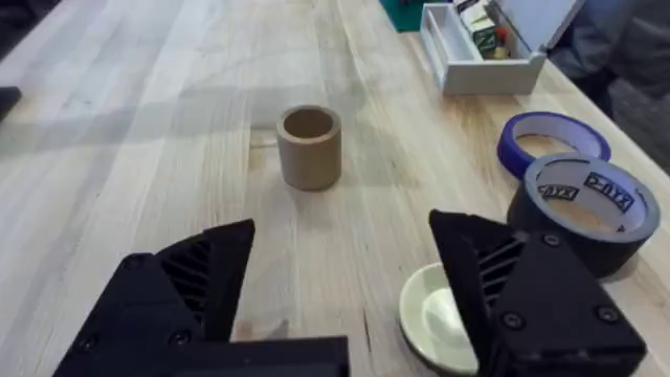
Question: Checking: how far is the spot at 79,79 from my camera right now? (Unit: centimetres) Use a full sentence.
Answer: From the viewpoint of this photo, the spot at 79,79 is 50.4 cm away.

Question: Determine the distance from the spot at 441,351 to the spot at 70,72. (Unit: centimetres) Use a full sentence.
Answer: The distance of the spot at 441,351 from the spot at 70,72 is about 56.8 cm.

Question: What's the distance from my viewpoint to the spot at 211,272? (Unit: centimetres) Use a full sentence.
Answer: The distance from the camera to the spot at 211,272 is 14.2 cm.

